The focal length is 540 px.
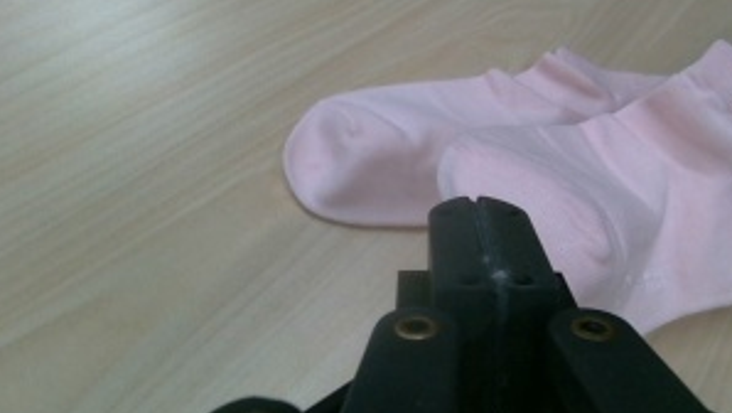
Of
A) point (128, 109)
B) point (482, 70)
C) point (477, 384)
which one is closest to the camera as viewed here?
point (477, 384)

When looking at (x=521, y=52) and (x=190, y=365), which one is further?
(x=521, y=52)

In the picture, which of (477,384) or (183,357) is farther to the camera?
(183,357)

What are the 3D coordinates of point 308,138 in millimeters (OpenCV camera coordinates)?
(-23, -28, 223)

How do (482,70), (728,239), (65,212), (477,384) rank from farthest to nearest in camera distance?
1. (482,70)
2. (65,212)
3. (728,239)
4. (477,384)

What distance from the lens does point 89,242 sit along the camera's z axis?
200mm

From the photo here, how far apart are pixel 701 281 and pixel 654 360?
13.7 centimetres

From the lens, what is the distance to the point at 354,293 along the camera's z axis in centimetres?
19.3

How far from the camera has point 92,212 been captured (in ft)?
0.677

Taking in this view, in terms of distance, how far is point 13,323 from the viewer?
7.23 inches

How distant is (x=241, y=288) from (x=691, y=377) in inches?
6.50

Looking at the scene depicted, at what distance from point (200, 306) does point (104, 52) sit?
132 mm

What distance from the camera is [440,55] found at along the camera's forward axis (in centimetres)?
26.2

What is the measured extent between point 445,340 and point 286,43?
0.218 m

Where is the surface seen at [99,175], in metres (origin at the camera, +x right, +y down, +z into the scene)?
(-0.101, -0.012, 0.215)

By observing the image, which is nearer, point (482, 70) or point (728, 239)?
point (728, 239)

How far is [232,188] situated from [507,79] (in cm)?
13.6

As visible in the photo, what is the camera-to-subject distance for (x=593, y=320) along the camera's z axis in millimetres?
71

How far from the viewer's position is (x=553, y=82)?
9.83 inches

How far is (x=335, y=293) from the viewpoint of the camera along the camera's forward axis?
193 mm

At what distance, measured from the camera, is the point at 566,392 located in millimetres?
64

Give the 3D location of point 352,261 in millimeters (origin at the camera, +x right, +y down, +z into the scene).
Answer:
(-4, 21, 201)
